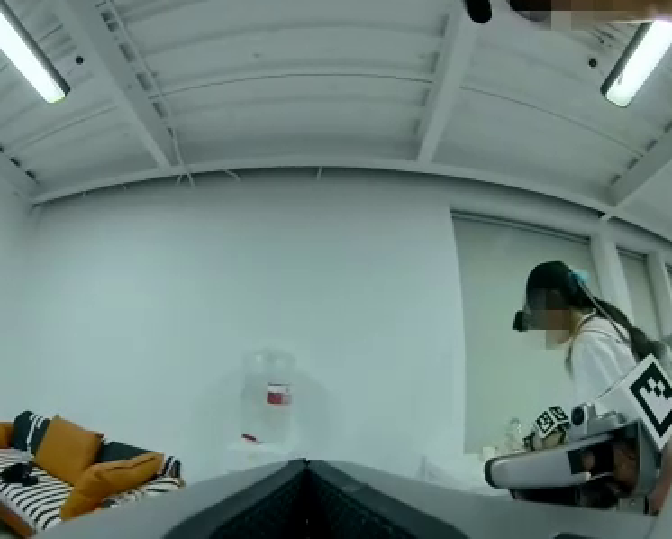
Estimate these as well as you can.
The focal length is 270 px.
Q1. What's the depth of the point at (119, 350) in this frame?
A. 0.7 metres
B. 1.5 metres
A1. B

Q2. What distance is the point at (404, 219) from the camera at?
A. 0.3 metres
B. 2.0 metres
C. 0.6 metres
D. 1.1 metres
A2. B

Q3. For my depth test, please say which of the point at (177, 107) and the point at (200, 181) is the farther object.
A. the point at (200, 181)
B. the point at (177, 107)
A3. A

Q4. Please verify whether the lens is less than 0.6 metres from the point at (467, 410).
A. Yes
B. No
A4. B

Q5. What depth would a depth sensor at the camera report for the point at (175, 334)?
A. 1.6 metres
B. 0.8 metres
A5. A

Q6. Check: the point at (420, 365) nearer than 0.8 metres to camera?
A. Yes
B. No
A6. B

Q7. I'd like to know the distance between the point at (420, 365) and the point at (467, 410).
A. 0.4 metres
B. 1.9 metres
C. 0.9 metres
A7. A

